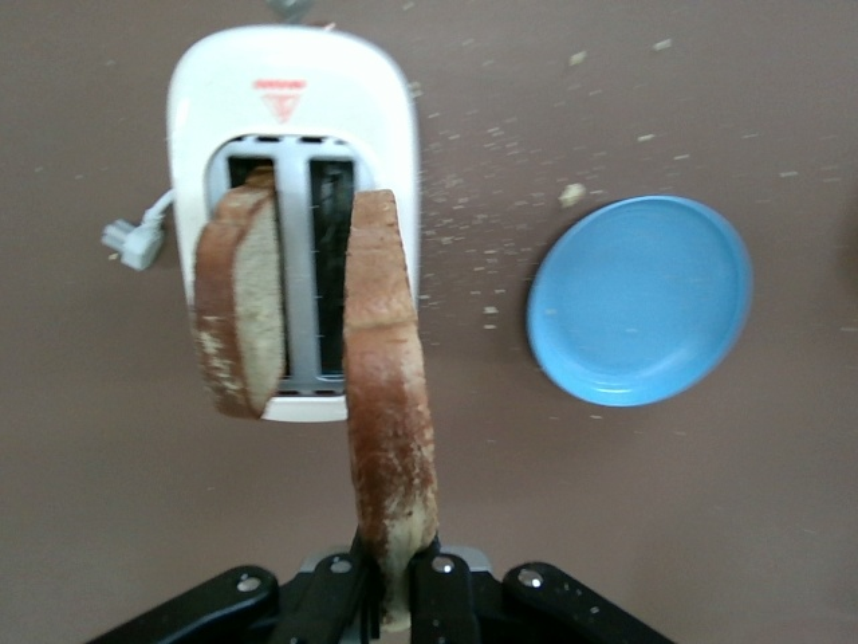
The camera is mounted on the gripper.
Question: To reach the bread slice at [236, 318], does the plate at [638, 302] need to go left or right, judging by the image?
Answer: Left.

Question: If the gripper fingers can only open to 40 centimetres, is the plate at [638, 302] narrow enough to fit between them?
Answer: Yes.

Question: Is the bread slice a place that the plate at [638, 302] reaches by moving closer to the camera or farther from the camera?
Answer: Closer.

